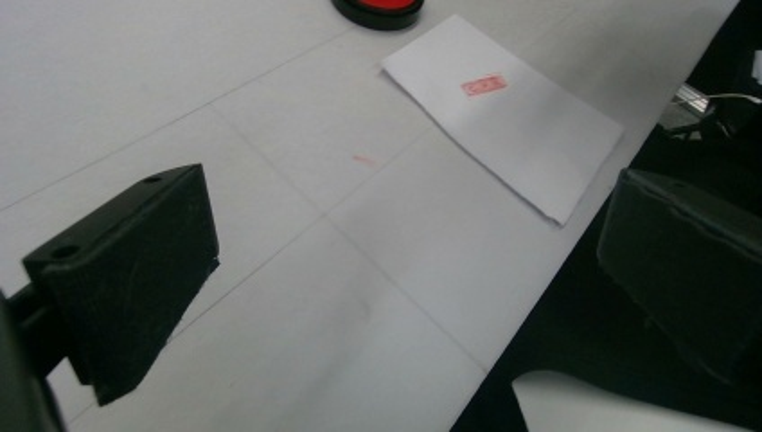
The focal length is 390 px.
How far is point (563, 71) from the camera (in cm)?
29.6
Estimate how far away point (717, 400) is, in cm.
19.9
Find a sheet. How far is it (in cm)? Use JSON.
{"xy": [502, 112], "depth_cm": 25.9}
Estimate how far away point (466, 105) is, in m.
0.255
